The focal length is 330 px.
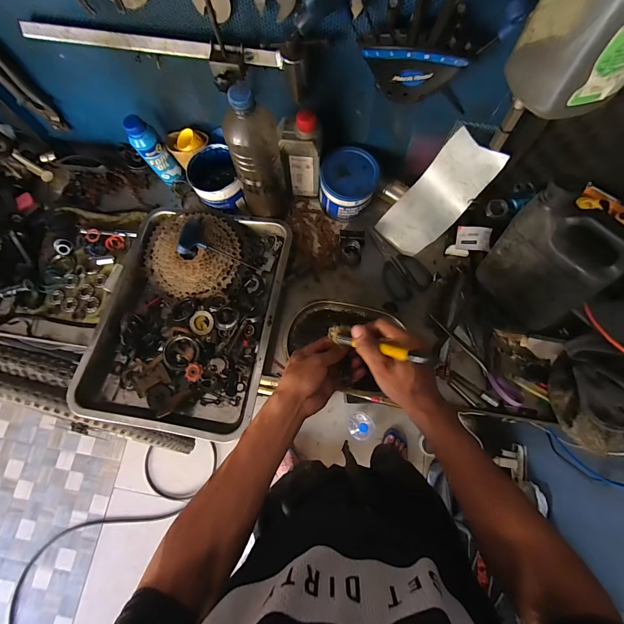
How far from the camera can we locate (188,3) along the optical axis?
42.2 cm

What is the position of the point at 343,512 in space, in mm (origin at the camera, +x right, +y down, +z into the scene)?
(40, 252, 416)

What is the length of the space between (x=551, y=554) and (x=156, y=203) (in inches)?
31.96

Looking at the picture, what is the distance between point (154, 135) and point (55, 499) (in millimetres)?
1478

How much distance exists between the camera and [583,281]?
1.280 feet

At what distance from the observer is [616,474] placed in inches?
26.26

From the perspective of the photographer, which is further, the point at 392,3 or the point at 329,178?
the point at 329,178

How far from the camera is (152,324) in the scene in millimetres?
590

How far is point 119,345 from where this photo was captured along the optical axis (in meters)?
0.573

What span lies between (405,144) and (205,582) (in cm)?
68.0

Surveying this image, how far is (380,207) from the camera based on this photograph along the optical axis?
662 mm

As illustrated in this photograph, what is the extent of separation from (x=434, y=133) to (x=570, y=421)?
20.08 inches

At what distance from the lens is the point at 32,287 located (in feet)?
2.050

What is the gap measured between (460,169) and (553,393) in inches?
15.66

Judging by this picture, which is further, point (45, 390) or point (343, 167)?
point (45, 390)

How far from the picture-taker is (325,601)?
0.255 m

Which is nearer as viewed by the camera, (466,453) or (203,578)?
(203,578)

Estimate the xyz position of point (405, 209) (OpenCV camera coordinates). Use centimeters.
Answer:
(17.6, -19.3, 62.2)

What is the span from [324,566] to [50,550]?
155.2cm

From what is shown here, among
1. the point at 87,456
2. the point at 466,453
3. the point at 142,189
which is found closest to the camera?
the point at 466,453

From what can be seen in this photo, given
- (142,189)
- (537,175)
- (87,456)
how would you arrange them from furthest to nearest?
1. (87,456)
2. (142,189)
3. (537,175)

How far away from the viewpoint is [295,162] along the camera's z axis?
57.0cm

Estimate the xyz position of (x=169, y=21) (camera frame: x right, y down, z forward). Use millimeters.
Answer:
(-193, -394, 448)
